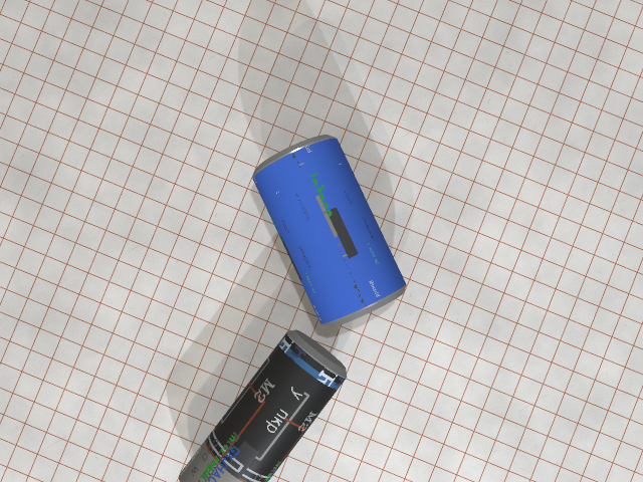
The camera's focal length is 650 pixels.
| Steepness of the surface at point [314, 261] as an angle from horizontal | 33° |
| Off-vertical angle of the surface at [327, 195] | 76° |
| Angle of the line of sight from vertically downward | 2° |
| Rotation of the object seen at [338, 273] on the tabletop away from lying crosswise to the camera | 65° |
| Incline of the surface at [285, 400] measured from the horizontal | 0° |
